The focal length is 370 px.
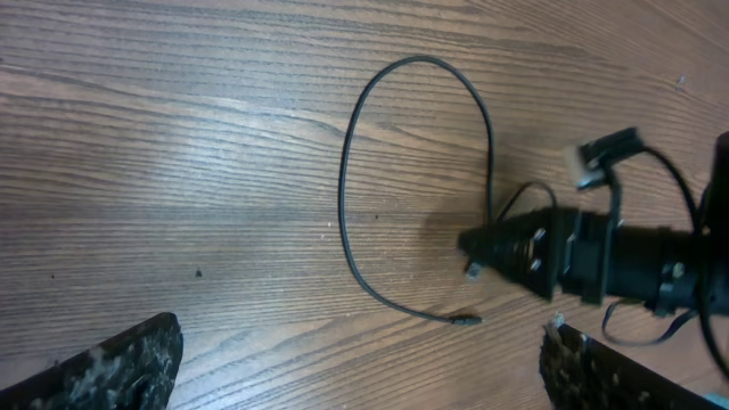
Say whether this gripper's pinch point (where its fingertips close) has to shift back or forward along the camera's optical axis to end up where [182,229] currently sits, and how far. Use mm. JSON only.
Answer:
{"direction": "forward", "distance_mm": 149}

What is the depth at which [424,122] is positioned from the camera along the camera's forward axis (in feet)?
1.082

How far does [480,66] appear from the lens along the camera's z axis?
35.4 cm

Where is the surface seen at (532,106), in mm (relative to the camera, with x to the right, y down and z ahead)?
(179, -107, 396)

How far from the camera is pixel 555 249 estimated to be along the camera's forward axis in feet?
0.825

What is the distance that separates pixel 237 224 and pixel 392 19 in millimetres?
206

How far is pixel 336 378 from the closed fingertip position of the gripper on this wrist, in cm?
24.8

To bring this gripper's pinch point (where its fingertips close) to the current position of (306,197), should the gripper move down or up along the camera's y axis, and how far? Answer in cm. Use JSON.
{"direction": "up", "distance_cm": 4.0}

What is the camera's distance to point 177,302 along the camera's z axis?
0.247 m

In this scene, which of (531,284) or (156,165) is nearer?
(156,165)

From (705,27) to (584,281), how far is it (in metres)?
0.587

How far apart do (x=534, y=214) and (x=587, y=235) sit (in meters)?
0.039

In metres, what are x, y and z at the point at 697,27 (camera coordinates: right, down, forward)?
(0.503, -0.270, 0.556)

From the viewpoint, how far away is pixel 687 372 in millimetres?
673

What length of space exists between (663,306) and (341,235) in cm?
24.0

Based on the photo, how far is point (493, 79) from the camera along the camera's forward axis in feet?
1.197

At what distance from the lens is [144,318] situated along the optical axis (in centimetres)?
23.8

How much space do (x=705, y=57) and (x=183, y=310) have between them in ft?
2.619

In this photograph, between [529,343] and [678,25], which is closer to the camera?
[529,343]

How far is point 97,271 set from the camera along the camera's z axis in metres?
0.224

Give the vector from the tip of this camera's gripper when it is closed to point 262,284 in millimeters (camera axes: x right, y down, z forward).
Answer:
(-76, 24, 179)

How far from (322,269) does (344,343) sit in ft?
0.230

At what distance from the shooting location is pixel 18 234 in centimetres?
20.4

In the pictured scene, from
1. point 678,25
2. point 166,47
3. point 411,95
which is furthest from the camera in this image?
point 678,25

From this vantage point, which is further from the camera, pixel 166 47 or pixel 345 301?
pixel 345 301

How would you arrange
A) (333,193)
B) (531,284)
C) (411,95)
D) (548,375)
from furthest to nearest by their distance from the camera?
(411,95)
(333,193)
(531,284)
(548,375)

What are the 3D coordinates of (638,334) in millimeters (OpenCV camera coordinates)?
(423, 199, 567)
